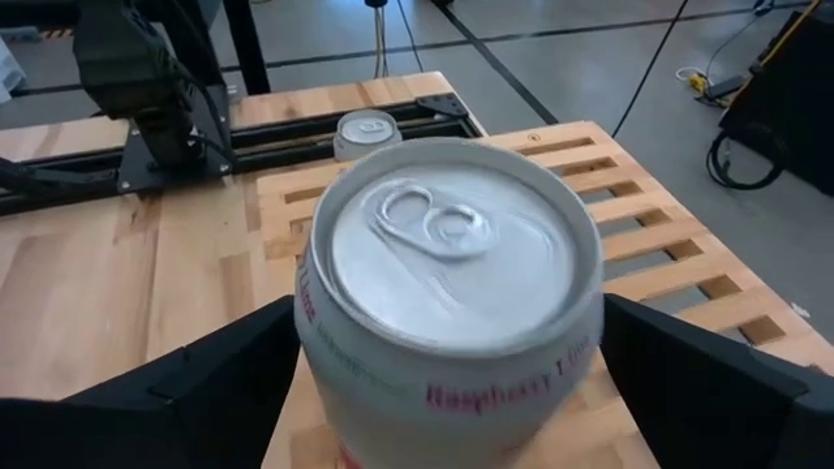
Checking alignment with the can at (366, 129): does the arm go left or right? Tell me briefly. Looks like left.
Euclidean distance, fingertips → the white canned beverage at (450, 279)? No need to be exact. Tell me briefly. 0.03 m, roughly.
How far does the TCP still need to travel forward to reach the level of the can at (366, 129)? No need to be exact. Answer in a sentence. The can at (366, 129) is 0.31 m ahead.
